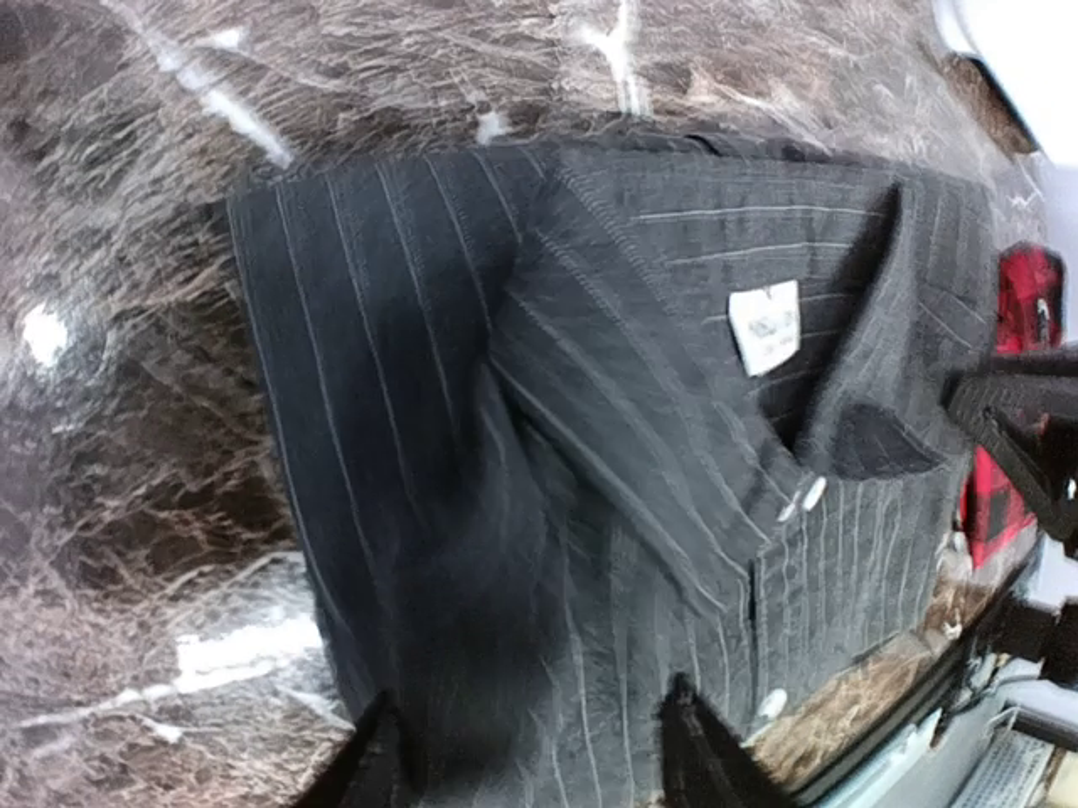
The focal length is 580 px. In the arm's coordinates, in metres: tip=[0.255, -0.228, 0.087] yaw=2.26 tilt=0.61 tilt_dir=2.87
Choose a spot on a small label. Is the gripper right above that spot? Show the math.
Small label: at (765, 315)
Going straight down, the gripper lands at: (430, 606)
Error right in the picture ≈ 0.108 m
Error up in the picture ≈ 0.074 m
Picture right, in the arm's axes = (cos(yaw), sin(yaw)) = (cos(2.26), sin(2.26)) = (-0.636, 0.772)
Picture up, in the arm's axes = (-sin(yaw), cos(yaw)) = (-0.772, -0.636)
Move = error right * picture right + error up * picture up = 0.108 * (-0.636, 0.772) + 0.074 * (-0.772, -0.636) = (-0.126, 0.036) m
Target = tip + move = (0.255, -0.228) + (-0.126, 0.036) = (0.129, -0.192) m
Distance to move = sqrt((-0.126)^2 + 0.036^2) = 0.131 m
Lined up (within 0.02 m)? 0.131 >= 0.02, so no
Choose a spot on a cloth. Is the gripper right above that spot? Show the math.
Cloth: at (560, 512)
Going straight down, the gripper lands at: (430, 606)
Error right in the picture ≈ 0.034 m
Error up in the picture ≈ 0.021 m
Picture right, in the arm's axes = (cos(yaw), sin(yaw)) = (cos(2.26), sin(2.26)) = (-0.636, 0.772)
Picture up, in the arm's axes = (-sin(yaw), cos(yaw)) = (-0.772, -0.636)
Move = error right * picture right + error up * picture up = 0.034 * (-0.636, 0.772) + 0.021 * (-0.772, -0.636) = (-0.038, 0.013) m
Target = tip + move = (0.255, -0.228) + (-0.038, 0.013) = (0.217, -0.215) m
Distance to move = sqrt((-0.038)^2 + 0.013^2) = 0.040 m
Lined up (within 0.02 m)? 0.040 >= 0.02, so no
